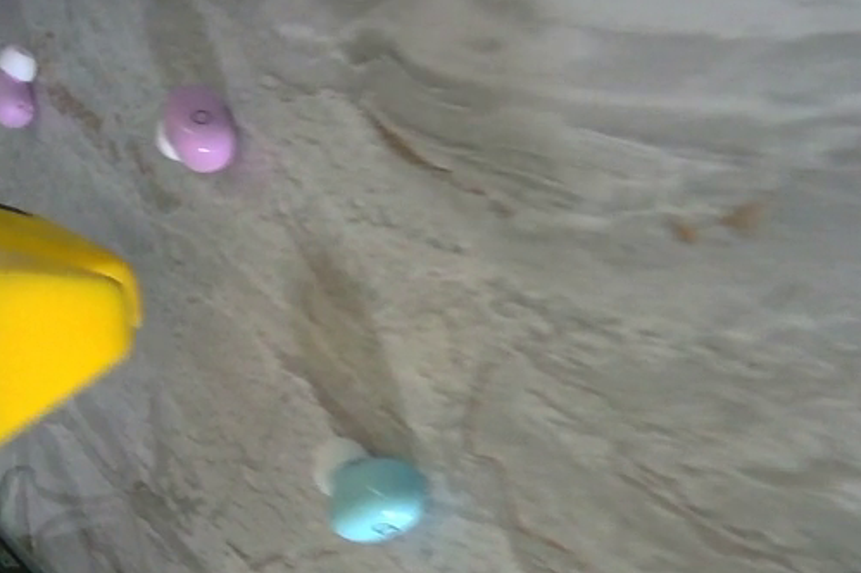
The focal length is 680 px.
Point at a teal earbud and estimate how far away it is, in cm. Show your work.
Position in the image: (375, 496)
Edge pixels: (349, 539), (381, 457)
Apparent size = √((381 − 349)² + (539 − 457)²) = 88 px
Actual size ≈ 1.7 cm
Depth = focal length × actual size / apparent size = 680 × 1.7 / 88 = 13.1 cm
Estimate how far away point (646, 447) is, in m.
0.10
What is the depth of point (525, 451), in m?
0.12
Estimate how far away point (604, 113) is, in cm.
10.1
